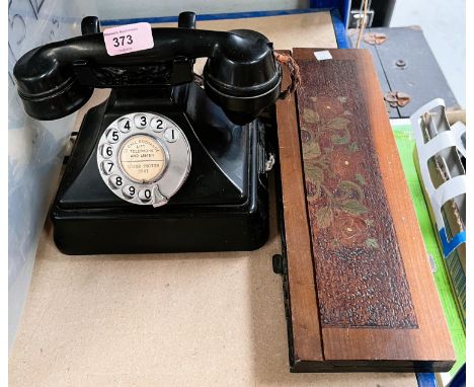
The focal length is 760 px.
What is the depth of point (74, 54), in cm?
62.3
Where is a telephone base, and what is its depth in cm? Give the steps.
Position in the image: (163, 230)
Edge pixels: (54, 234), (266, 224)
Span in the image = √((266 - 54)² + (234 - 224)²) = 212 px
Physical span ≈ 19.1 cm
Distance from the camera = focal length × physical span / span in the image = 760 × 19.1 / 212 = 68.5 cm
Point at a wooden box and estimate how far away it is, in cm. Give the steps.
Position in the image: (352, 231)
Edge pixels: (313, 49), (377, 368)
Span in the image = √((377 - 313)² + (368 - 49)²) = 325 px
Physical span ≈ 28.3 cm
Distance from the camera = focal length × physical span / span in the image = 760 × 28.3 / 325 = 66.2 cm
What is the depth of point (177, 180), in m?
0.66
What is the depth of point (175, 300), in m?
0.68
